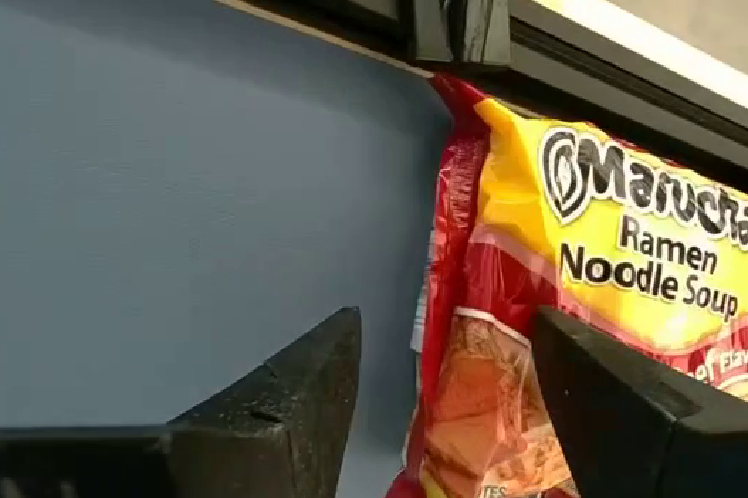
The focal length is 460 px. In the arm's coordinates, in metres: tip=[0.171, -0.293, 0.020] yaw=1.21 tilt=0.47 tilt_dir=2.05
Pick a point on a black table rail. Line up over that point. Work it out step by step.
Black table rail: pixel (643, 71)
Going straight down, the gripper lands at: (456, 331)
Offset right in the picture ~ 0.075 m
Offset up in the picture ~ 0.078 m
Picture right, in the arm's axes = (cos(yaw), sin(yaw)) = (cos(1.21), sin(1.21)) = (0.353, 0.936)
Picture up, in the arm's axes = (-sin(yaw), cos(yaw)) = (-0.936, 0.353)
Move = offset right * picture right + offset up * picture up = 0.075 * (0.353, 0.936) + 0.078 * (-0.936, 0.353) = (-0.047, 0.098) m
Target = tip + move = (0.171, -0.293) + (-0.047, 0.098) = (0.124, -0.195) m
Length of the move = sqrt((-0.047)**2 + 0.098**2) = 0.109 m
Already lined up (within 0.02 m)? 0.109 >= 0.02, so no
